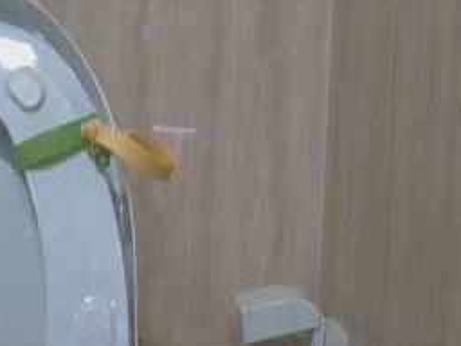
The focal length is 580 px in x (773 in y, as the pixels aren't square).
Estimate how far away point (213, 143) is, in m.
0.94
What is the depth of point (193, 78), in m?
0.93
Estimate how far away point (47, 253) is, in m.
0.58
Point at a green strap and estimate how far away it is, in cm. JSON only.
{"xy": [63, 141], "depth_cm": 60.5}
